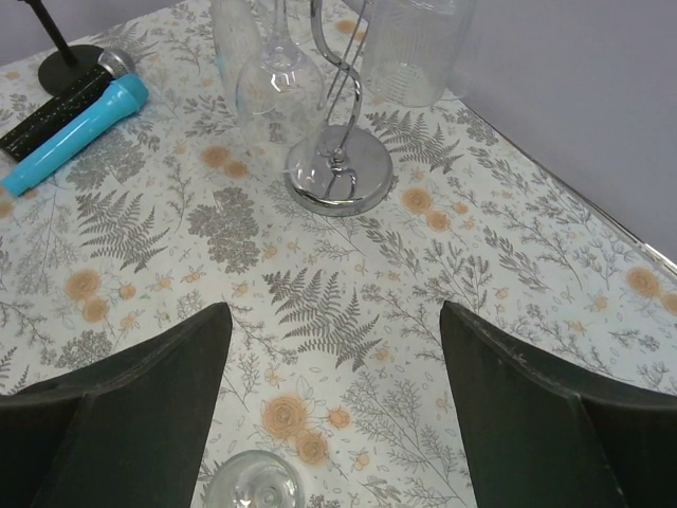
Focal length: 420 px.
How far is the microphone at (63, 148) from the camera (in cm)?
57.2
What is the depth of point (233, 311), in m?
0.476
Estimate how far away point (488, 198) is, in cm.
55.6
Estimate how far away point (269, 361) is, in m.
0.450
